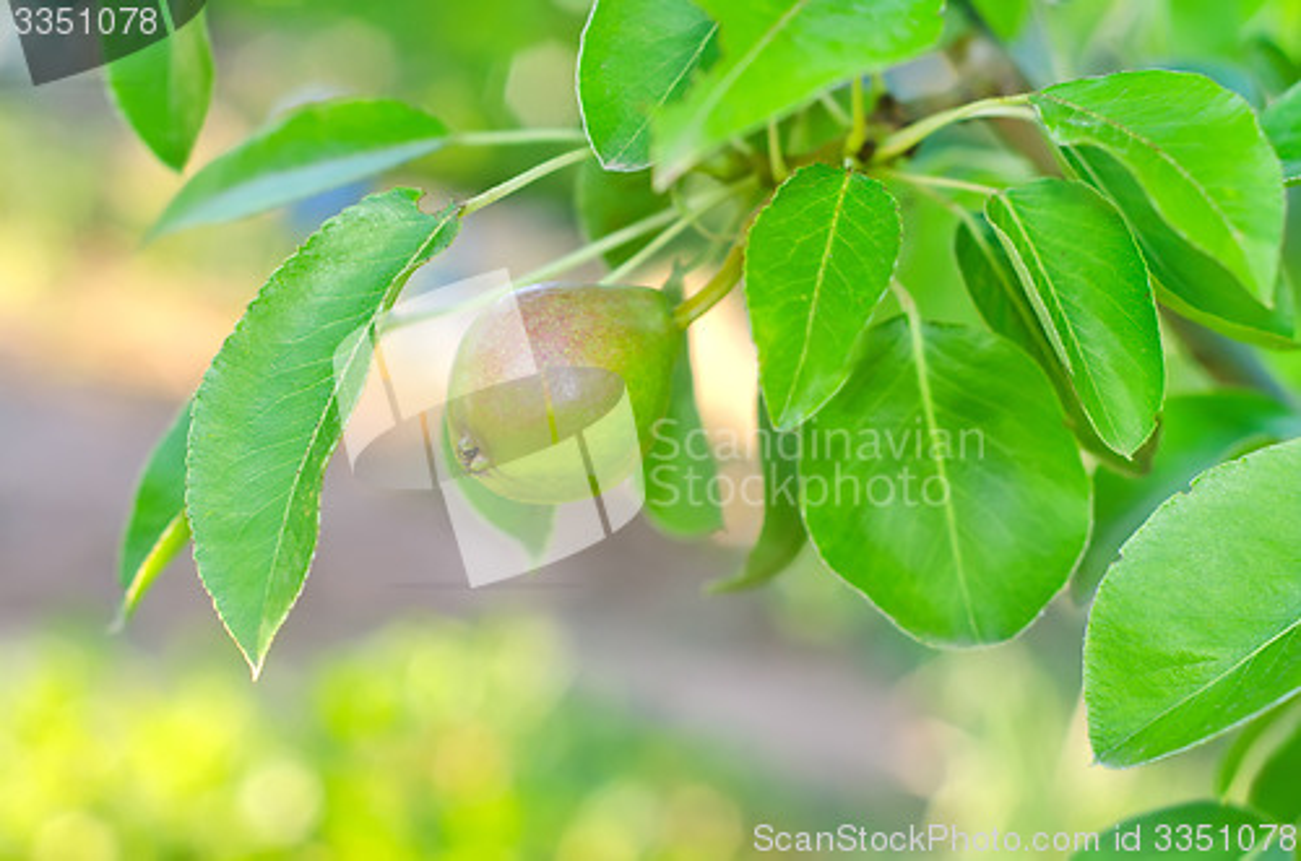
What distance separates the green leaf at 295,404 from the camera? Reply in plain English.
9.9 inches or so.
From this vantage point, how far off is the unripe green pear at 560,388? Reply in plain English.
It's about 11.1 inches away.
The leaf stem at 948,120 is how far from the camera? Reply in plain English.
11.0 inches from the camera.
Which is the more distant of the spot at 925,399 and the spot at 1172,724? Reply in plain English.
The spot at 925,399, by depth.
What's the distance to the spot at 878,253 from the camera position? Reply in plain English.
10.1 inches, roughly.
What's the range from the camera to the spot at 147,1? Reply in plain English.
Estimated at 11.5 inches.
